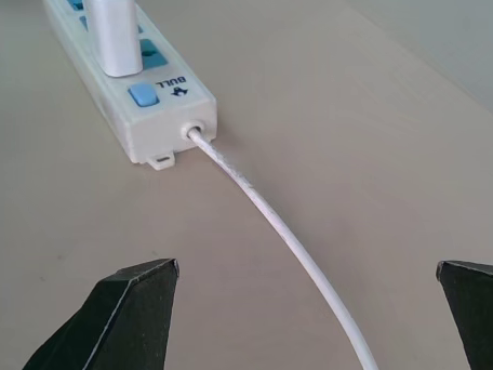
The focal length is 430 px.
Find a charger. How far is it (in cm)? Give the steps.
Location: (109, 24)
Endpoints: (89, 27), (137, 17)
Size in the image = √((137 − 89)² + (27 − 17)²) = 49 px
True size ≈ 2.8 cm
Depth = focal length × true size / size in the image = 430 × 2.8 / 49 = 24.6 cm
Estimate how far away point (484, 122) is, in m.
0.369
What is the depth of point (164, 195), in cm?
26.5
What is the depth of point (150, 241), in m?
0.242
